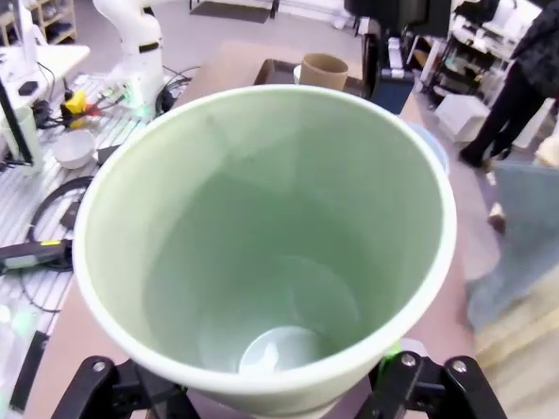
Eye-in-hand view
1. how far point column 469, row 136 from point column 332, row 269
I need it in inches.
109.1 in
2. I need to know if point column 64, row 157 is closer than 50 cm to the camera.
nope
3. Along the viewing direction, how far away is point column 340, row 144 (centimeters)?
12.4 cm
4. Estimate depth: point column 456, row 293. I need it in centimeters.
48.3 cm
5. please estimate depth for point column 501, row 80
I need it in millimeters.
2533 mm
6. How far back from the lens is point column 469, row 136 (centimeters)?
241.3 cm
